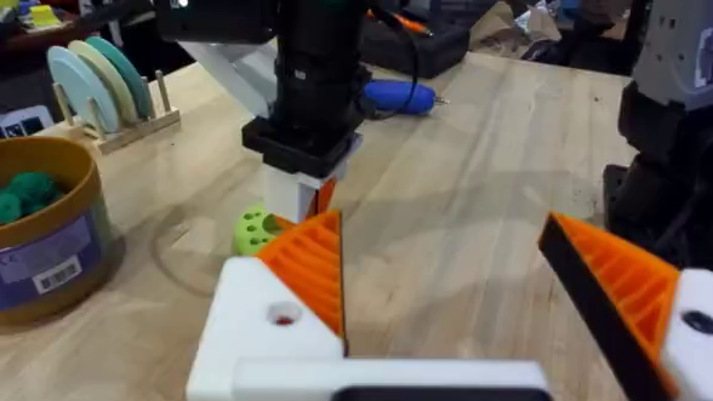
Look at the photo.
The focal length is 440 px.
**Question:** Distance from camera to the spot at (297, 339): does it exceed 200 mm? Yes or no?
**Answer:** no

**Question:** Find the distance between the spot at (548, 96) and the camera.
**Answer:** 746 mm

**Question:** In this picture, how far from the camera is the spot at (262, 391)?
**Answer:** 98 mm

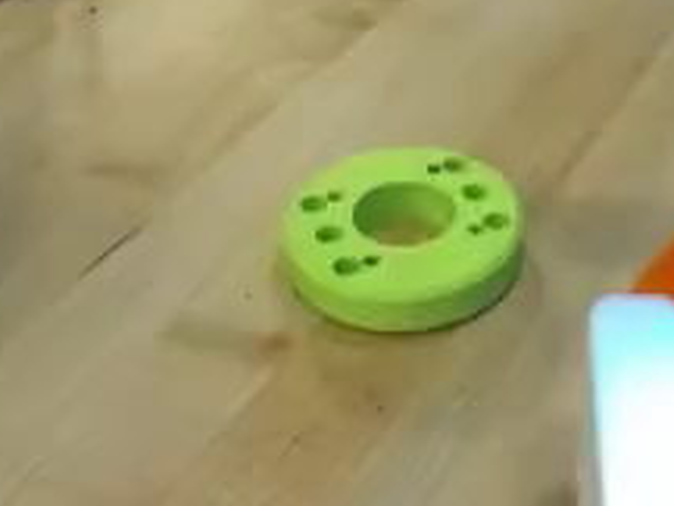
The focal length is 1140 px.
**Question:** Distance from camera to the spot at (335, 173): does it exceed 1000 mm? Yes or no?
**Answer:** no

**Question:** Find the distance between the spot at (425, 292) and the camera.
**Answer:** 388 mm

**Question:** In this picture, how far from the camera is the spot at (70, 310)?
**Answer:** 427 mm

